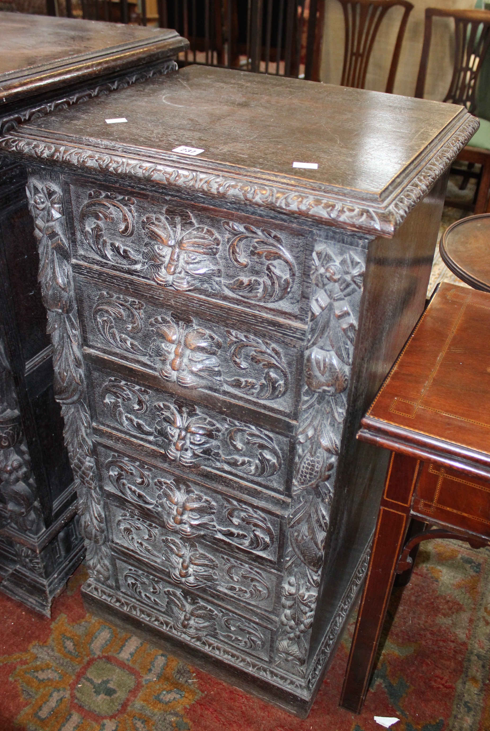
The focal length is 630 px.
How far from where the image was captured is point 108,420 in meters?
1.34

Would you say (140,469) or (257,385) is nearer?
(257,385)

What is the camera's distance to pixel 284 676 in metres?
1.43

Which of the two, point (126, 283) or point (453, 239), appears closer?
point (126, 283)

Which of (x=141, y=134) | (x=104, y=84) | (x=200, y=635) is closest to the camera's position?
(x=141, y=134)

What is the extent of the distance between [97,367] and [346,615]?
0.92 m

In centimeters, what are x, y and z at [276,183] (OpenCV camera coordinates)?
(4, -25, 87)

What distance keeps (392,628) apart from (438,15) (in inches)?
121

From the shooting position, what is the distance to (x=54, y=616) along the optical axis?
5.44 ft

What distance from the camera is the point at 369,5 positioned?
11.3ft

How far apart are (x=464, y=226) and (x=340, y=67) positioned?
2345 millimetres

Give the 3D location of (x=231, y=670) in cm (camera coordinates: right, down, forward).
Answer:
(-3, 72, 149)

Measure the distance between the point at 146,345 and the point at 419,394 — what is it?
50 cm

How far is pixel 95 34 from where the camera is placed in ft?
4.72

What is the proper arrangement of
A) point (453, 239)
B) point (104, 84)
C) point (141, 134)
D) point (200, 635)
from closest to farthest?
point (141, 134), point (104, 84), point (200, 635), point (453, 239)

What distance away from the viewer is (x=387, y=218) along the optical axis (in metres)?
0.80

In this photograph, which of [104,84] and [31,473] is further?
[31,473]

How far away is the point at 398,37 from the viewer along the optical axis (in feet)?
11.3

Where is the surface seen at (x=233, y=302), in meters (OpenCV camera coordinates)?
(-0.02, -0.10, 1.02)

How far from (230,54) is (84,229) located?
2.75 metres

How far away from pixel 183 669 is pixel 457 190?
3478mm

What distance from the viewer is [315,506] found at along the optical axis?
1.15 m

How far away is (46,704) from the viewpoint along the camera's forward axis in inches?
57.4
